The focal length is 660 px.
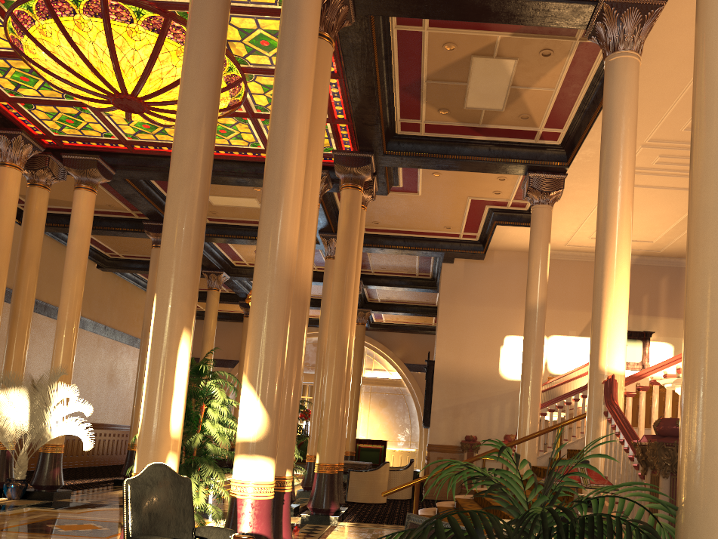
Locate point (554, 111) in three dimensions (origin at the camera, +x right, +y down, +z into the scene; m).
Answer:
(2.80, -2.26, 9.77)

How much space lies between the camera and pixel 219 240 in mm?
16590

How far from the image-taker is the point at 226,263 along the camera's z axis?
19.6 m

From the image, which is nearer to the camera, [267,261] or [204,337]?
[267,261]

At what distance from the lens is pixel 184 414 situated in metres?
5.68

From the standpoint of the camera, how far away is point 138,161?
12.8m

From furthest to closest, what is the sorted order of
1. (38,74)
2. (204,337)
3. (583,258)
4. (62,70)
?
(204,337) → (583,258) → (38,74) → (62,70)

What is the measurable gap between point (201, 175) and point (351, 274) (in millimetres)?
4866

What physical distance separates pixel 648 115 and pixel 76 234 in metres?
9.50

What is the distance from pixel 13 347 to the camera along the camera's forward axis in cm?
1165

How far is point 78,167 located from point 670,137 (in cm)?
983

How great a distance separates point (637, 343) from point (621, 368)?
1039 cm

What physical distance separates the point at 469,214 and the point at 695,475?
12.4 metres

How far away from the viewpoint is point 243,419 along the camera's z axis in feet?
17.9

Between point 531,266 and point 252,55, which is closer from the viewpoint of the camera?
point 252,55

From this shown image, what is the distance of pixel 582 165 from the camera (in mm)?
11605

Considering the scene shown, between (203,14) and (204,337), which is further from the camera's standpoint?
(204,337)

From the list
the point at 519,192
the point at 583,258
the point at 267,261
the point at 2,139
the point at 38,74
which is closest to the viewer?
the point at 267,261

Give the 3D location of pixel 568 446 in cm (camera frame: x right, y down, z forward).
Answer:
(341, 281, 1004)

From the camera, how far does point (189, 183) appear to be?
600cm

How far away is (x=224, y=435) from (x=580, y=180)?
8.66 m

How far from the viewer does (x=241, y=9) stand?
835cm

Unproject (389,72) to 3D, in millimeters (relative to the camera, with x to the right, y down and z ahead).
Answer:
(397, -2555, 9239)
